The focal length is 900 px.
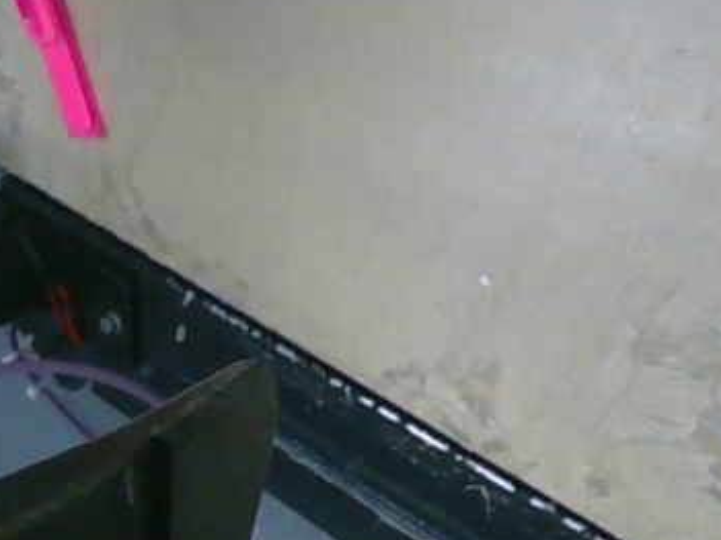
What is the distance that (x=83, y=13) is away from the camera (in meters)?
0.507

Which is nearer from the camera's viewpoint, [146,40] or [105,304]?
[146,40]

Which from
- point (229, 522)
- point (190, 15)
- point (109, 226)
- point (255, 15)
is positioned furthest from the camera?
point (109, 226)

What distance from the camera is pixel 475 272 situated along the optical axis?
39.7cm

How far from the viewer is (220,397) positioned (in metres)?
0.131

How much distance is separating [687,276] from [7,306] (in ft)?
1.406

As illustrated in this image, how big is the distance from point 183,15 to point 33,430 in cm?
40.5

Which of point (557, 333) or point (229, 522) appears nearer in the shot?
point (229, 522)

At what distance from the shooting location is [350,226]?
17.26 inches

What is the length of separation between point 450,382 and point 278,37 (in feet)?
0.589

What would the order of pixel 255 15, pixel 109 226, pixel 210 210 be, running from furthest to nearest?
1. pixel 109 226
2. pixel 210 210
3. pixel 255 15

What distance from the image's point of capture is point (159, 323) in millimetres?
571

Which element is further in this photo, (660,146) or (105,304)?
(105,304)

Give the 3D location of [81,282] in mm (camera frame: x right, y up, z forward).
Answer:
(-168, -8, 597)

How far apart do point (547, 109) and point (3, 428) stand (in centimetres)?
58.3

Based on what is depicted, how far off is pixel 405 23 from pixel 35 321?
0.378m

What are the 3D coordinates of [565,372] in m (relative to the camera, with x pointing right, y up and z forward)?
(0.091, -0.045, 0.385)

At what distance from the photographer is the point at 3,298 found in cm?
59.1

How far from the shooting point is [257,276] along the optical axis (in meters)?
0.499

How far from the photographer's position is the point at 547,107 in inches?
13.45

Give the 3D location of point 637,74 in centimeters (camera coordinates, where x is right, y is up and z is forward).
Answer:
(10.0, 7.1, 31.0)

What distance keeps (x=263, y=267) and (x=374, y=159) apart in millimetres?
112

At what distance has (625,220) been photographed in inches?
13.24
